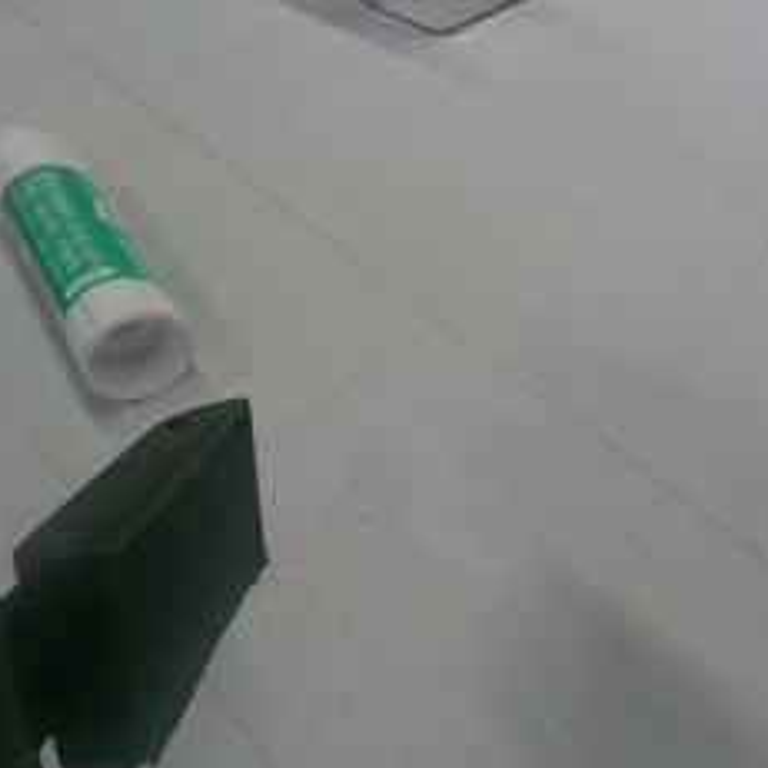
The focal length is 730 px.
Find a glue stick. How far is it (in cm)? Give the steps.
Pixel: (118, 317)
Edge pixels: (42, 281), (128, 238)
Size in the image = √((128 − 42)² + (281 − 238)²) = 96 px
True size ≈ 2.2 cm
Depth = focal length × true size / size in the image = 730 × 2.2 / 96 = 16.7 cm
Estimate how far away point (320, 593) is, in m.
0.14
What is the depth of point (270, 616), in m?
0.14
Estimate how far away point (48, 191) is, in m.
0.18
